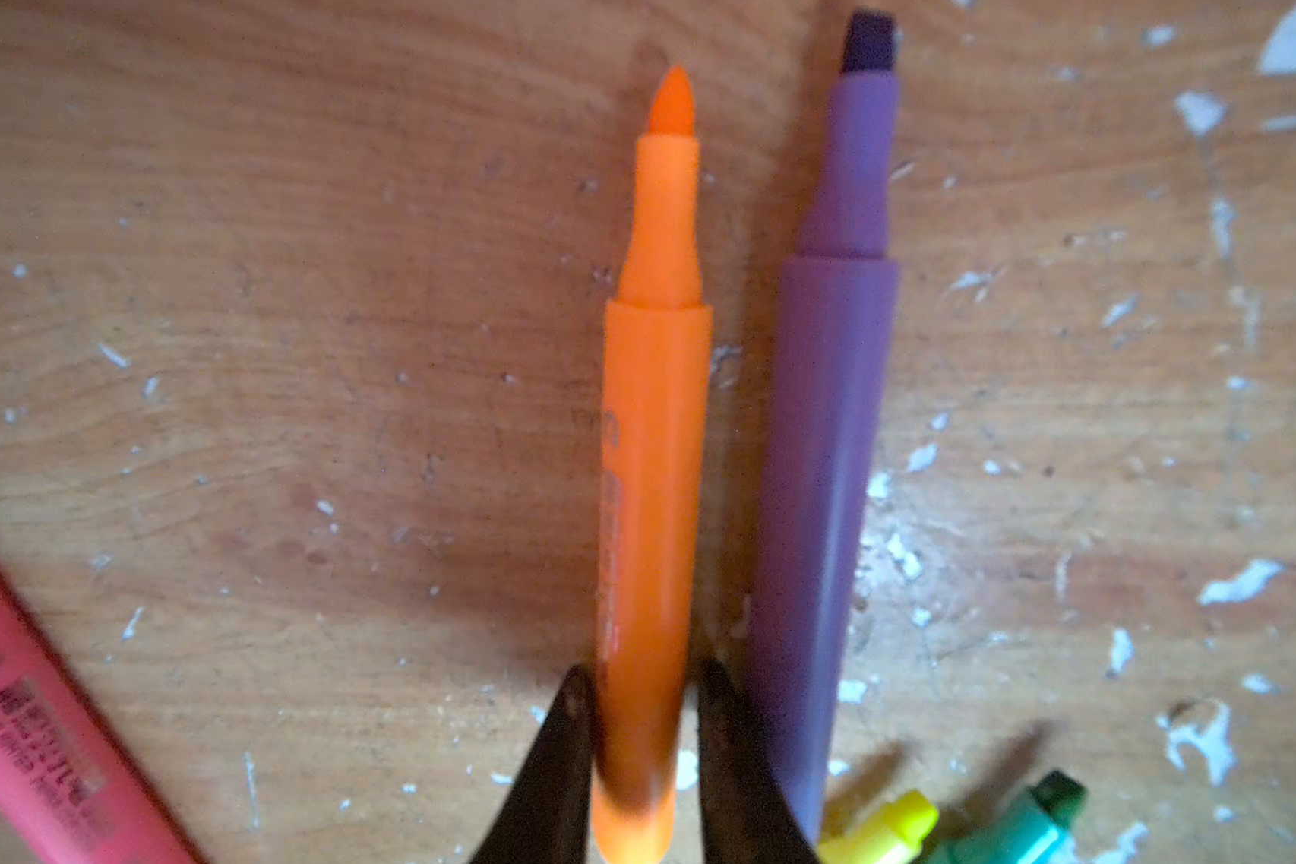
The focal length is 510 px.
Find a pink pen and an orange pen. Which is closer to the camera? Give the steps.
Pink pen: pixel (70, 827), depth ≈ 10.4 cm
Orange pen: pixel (636, 542), depth ≈ 7.4 cm
Comparison: 7.4 < 10.4
Closer to the camera: orange pen
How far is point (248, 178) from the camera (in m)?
0.076
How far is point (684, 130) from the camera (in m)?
0.065
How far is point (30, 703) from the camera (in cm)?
10.0
